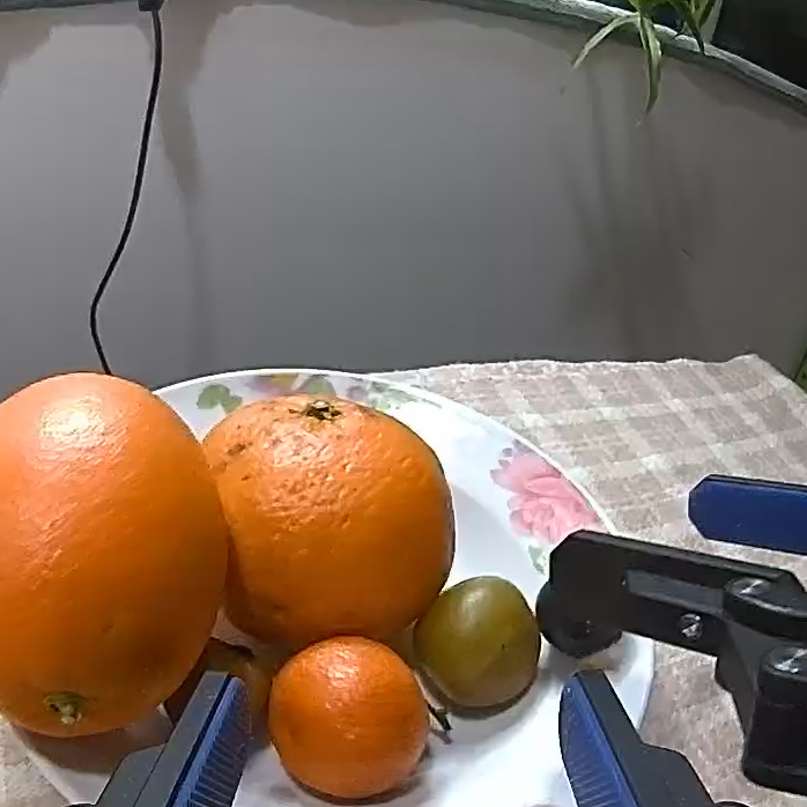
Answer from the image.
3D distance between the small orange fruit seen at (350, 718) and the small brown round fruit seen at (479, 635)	43 millimeters.
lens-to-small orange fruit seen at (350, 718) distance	144 millimeters.
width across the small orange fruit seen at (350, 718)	34 millimeters.
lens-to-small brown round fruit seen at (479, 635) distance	173 millimeters.
